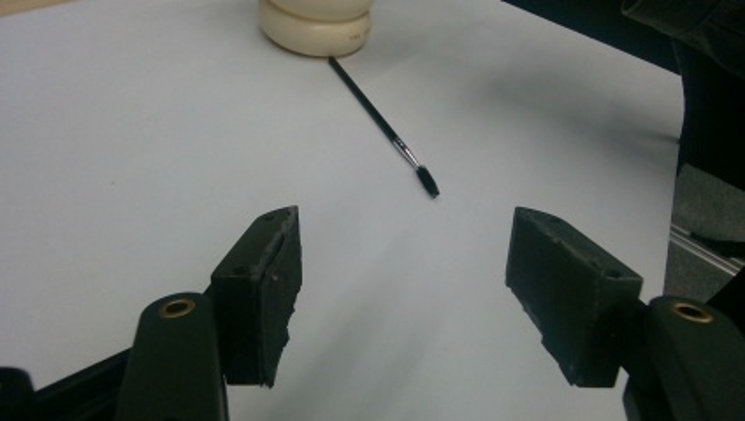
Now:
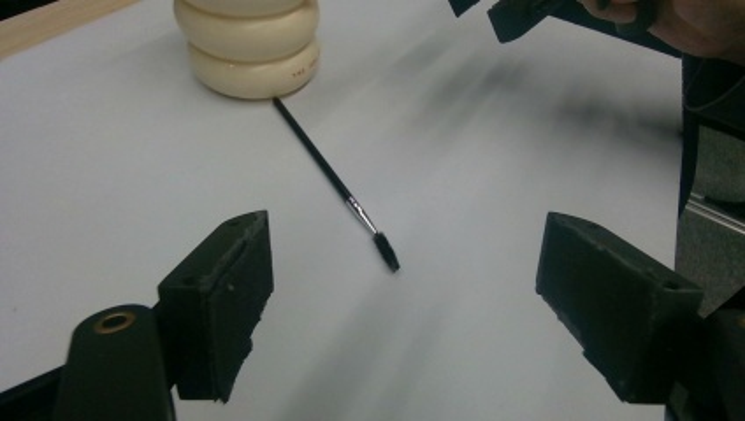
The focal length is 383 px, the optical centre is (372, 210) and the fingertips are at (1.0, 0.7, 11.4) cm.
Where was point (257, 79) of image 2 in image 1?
[318, 37]
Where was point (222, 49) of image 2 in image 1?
[290, 4]
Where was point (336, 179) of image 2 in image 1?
[384, 123]
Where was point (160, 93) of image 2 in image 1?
[229, 40]
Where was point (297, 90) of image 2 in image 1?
[352, 53]
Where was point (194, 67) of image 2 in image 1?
[260, 19]
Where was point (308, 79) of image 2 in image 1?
[361, 45]
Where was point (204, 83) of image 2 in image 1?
[267, 38]
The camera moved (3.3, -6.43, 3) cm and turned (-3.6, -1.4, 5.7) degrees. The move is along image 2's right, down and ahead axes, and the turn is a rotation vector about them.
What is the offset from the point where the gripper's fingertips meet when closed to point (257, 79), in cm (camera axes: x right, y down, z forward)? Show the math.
In image 1: (318, 37)
Lens distortion: small
With the camera's turn undone = (318, 37) rotated by (3.6, 1.4, -5.7) degrees = (307, 14)
Parallax in y = 14 - 79 = -65 px
Pixels from centre = 14 - 210 = -196 px
Depth = (focal length * move down - pixels from centre * move ahead) / parallax = (383 * (-6.43) - (-196) * 3) / (-65) = (-2462.69 - (-588)) / (-65) = -1874.69 / (-65) = 28.8 cm
Right of the camera = (x - centre x) * depth / focal length = (257 - 372) * 28.8 / 383 = -8.6 cm
Down from the camera = (y - centre y) * depth / focal length = (79 - 210) * 28.8 / 383 = -9.9 cm
Offset = (right, down, depth) - fingertips = (-8.6, -9.9, 28.8) - (1.0, 0.7, 11.4) = (-9.6, -10.6, 17.4) cm
If I closed now, would that point be between the fingertips? no
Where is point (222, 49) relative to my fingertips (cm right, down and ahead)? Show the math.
In image 1: (290, 4)
Lens distortion: small
With the camera's turn undone = (290, 4) rotated by (3.6, 1.4, -5.7) degrees = (275, -18)
Parallax in y = -18 - 49 = -67 px
Pixels from centre = -18 - 210 = -228 px
Depth = (focal length * move down - pixels from centre * move ahead) / parallax = (383 * (-6.43) - (-228) * 3) / (-67) = (-2462.69 - (-684)) / (-67) = -1778.69 / (-67) = 26.5 cm
Right of the camera = (x - centre x) * depth / focal length = (222 - 372) * 26.5 / 383 = -10.4 cm
Down from the camera = (y - centre y) * depth / focal length = (49 - 210) * 26.5 / 383 = -11.1 cm
Offset = (right, down, depth) - fingertips = (-10.4, -11.1, 26.5) - (1.0, 0.7, 11.4) = (-11.4, -11.8, 15.1) cm
If I closed now, would that point be between the fingertips? no
